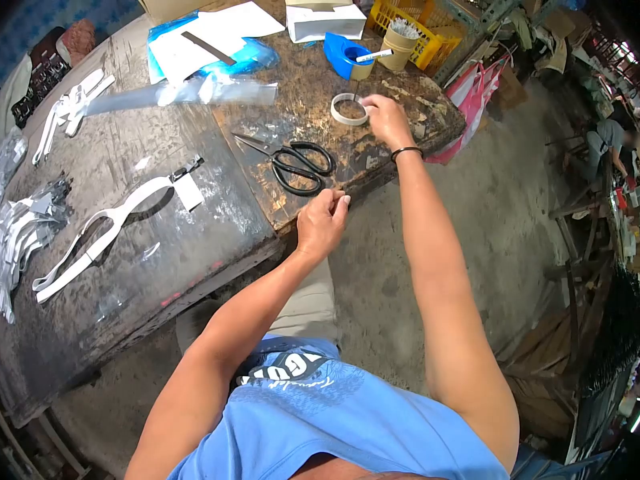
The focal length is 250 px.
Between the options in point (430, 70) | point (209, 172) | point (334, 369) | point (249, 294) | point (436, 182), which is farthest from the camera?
point (436, 182)

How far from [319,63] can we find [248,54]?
0.19 m

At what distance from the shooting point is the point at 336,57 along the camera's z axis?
474mm

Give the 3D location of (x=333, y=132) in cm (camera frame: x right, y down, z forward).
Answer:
(3.1, -22.9, 48.8)

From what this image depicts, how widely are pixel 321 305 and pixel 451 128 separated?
0.57m

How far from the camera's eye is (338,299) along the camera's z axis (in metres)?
1.21

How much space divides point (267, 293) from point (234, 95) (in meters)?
0.46

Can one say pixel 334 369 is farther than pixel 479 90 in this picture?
No

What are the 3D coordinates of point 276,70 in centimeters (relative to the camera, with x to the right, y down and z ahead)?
(-10.4, -42.3, 49.9)

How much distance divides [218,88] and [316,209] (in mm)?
413

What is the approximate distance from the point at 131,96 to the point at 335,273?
1.13 meters

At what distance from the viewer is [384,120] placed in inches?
14.76

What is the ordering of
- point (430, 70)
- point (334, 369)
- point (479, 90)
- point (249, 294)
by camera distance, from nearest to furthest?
1. point (334, 369)
2. point (249, 294)
3. point (479, 90)
4. point (430, 70)

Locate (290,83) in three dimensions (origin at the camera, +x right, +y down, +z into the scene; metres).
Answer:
(-0.067, -0.373, 0.497)

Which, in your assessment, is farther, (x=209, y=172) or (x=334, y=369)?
(x=209, y=172)

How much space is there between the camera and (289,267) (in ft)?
1.19

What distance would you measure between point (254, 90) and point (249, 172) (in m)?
0.22

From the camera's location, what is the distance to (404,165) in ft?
1.18

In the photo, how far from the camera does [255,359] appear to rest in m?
0.34

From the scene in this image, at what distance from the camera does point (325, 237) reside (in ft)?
1.24

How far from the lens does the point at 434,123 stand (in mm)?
517

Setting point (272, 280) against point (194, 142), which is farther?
point (194, 142)

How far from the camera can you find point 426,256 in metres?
0.32
